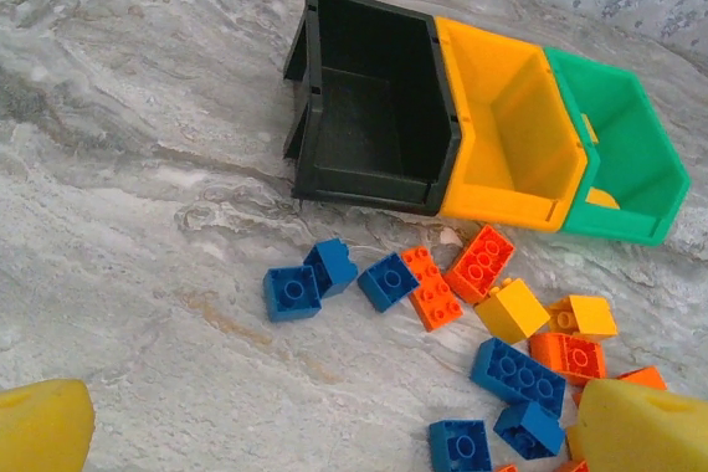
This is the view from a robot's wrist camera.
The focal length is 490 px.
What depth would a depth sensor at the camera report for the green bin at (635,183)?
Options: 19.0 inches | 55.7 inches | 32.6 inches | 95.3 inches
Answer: 19.0 inches
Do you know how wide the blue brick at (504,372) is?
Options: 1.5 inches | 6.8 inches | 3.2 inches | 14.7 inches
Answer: 1.5 inches
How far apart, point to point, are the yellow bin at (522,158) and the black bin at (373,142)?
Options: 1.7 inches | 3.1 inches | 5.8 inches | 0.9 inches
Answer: 5.8 inches
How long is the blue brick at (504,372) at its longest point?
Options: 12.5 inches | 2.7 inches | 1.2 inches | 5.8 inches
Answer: 2.7 inches
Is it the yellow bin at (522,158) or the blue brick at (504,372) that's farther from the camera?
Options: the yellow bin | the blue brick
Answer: the yellow bin
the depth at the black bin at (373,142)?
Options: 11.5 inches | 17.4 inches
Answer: 17.4 inches
